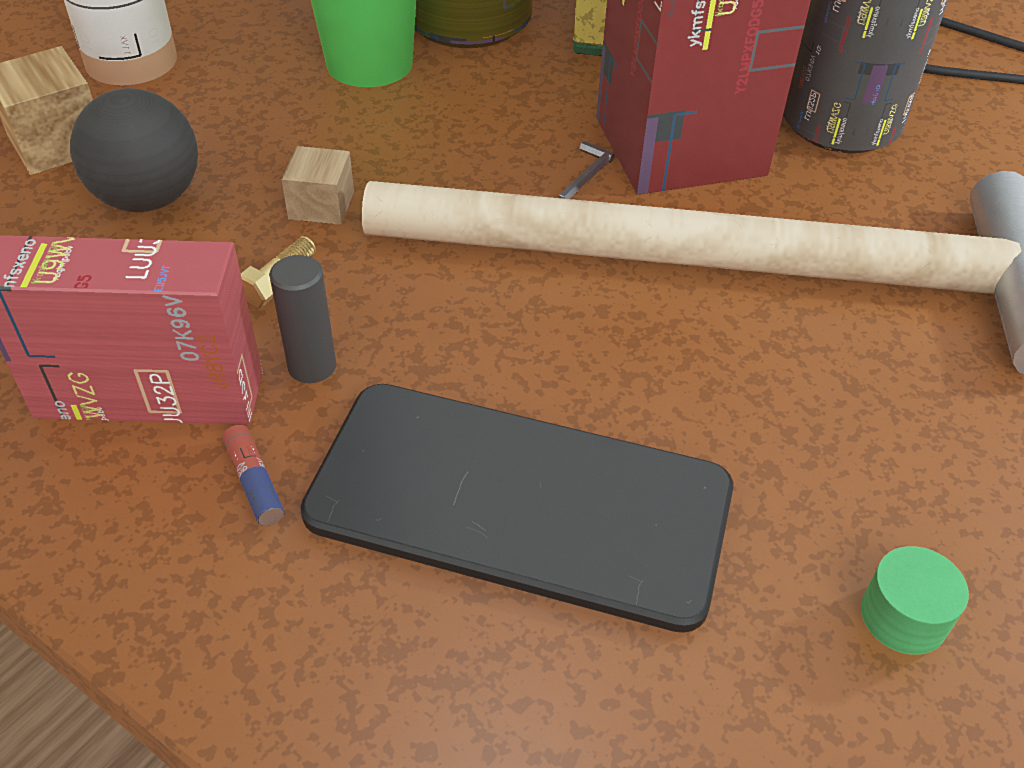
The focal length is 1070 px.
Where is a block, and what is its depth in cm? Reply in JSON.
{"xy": [318, 185], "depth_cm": 49.5}
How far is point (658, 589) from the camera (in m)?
0.371
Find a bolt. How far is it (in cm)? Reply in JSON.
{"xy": [260, 278], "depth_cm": 46.3}
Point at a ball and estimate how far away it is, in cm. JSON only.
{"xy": [133, 150], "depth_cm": 47.5}
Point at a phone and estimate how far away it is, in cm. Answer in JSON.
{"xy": [525, 505], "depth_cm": 39.4}
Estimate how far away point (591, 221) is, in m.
0.481
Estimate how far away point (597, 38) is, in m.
0.610
